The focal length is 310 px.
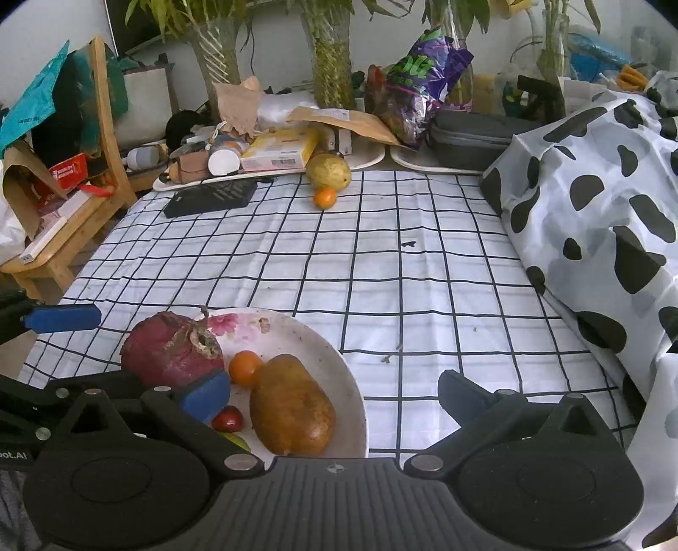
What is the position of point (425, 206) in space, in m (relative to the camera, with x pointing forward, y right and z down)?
(0.375, 0.114, -0.111)

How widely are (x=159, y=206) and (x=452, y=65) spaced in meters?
0.542

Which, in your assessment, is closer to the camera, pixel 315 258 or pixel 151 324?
pixel 151 324

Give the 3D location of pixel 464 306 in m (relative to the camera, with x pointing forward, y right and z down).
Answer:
(0.265, 0.115, 0.010)

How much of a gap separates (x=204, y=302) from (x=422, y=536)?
30.6 cm

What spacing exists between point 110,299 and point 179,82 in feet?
3.399

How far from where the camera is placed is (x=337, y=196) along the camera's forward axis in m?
0.415

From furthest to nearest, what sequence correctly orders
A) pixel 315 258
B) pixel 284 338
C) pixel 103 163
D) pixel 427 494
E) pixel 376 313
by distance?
pixel 103 163
pixel 315 258
pixel 376 313
pixel 284 338
pixel 427 494

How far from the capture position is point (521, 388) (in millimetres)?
205

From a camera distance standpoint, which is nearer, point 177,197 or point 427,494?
point 427,494

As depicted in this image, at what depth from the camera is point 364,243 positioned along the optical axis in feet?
1.118

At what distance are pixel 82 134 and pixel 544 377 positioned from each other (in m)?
1.199

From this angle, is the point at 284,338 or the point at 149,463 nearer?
the point at 149,463

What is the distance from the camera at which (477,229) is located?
0.335 metres

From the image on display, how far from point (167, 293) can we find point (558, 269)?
16.40 inches

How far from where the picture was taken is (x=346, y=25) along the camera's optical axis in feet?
1.337

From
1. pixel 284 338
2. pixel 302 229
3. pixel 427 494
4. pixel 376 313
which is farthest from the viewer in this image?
pixel 302 229

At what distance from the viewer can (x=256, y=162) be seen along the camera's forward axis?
478 mm

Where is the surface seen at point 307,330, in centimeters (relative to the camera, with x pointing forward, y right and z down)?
(22.9, -2.0, 2.5)

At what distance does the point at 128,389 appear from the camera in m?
0.130

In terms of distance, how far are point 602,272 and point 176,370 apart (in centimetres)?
34.2

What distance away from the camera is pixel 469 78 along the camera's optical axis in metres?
0.446

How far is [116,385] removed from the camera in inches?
4.89
